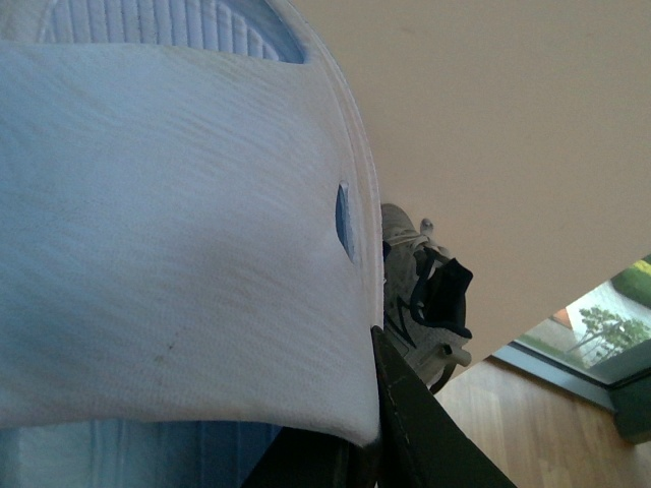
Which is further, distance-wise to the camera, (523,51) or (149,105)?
(523,51)

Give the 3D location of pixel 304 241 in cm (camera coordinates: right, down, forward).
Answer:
(-0.4, -0.1, 7.0)

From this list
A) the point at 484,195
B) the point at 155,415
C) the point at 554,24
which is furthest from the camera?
the point at 484,195

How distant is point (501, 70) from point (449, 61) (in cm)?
5.0

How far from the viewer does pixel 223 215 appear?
0.064 metres

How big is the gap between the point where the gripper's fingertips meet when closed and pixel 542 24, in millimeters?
373

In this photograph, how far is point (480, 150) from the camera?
428mm

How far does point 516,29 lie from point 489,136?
3.94 inches

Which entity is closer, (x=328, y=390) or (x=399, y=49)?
(x=328, y=390)

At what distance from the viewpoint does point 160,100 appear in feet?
0.222

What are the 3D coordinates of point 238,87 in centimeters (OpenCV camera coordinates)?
(-1.6, -2.9, 7.3)

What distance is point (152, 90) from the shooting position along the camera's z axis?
68 millimetres

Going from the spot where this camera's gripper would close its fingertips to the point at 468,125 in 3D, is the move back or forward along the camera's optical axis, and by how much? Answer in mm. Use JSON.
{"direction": "forward", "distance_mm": 311}

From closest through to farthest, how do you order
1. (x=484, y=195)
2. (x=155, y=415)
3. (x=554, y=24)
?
1. (x=155, y=415)
2. (x=554, y=24)
3. (x=484, y=195)

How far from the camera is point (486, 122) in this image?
0.407 m

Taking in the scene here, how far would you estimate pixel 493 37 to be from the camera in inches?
14.03

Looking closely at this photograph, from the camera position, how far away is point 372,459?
0.067 m

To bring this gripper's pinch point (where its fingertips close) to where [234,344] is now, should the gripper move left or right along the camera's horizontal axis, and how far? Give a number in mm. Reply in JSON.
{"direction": "left", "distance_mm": 21}

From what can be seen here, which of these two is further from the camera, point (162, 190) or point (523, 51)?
point (523, 51)

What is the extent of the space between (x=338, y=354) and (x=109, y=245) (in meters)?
0.040

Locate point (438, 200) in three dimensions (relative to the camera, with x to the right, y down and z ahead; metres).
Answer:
(0.132, -0.056, 0.473)

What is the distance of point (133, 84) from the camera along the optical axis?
68mm

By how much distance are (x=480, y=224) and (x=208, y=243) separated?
47.2 cm

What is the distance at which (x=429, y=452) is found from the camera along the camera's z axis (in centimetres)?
6.1

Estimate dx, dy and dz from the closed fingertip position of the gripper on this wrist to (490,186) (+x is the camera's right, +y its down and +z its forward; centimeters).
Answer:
(17.7, -9.2, 35.3)

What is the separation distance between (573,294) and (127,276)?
24.16 inches

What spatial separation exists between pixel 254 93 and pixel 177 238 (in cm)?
3.2
